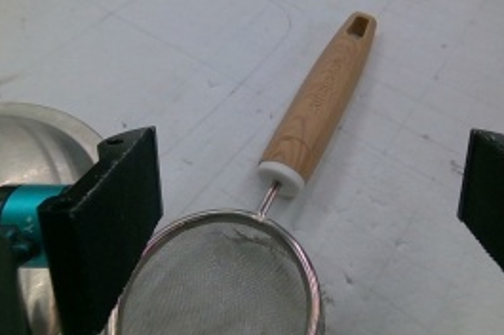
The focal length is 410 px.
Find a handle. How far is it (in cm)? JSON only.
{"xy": [293, 153], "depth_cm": 16.5}
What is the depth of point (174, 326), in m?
0.143
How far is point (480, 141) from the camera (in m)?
0.095
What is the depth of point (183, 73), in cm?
21.9
